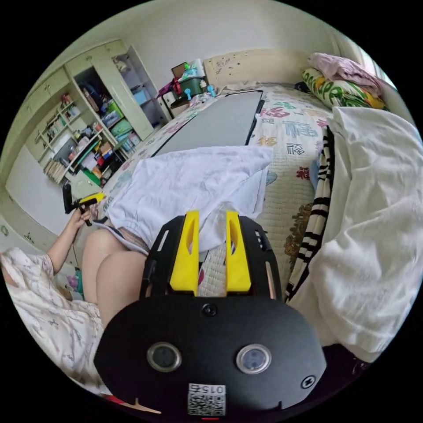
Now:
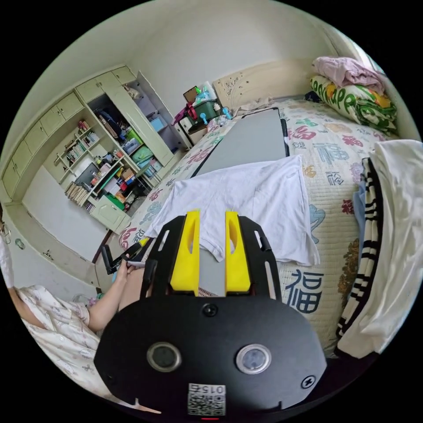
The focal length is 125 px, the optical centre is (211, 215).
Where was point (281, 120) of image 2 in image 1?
[261, 100]
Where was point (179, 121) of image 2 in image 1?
[163, 95]
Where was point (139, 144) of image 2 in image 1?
[119, 117]
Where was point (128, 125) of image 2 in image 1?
[110, 98]
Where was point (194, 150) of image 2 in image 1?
[171, 123]
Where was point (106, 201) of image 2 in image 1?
[82, 176]
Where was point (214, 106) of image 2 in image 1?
[200, 83]
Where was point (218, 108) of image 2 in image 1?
[204, 85]
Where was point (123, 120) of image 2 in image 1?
[106, 92]
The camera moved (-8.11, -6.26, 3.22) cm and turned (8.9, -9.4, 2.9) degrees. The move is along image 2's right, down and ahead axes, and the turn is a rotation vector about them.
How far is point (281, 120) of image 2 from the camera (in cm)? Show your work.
In image 1: (261, 100)
Lens distortion: too large to triangulate
Depth by eye: about 68.1 cm
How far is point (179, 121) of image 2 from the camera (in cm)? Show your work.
In image 1: (163, 95)
Lens distortion: too large to triangulate
Depth by eye: about 183.2 cm
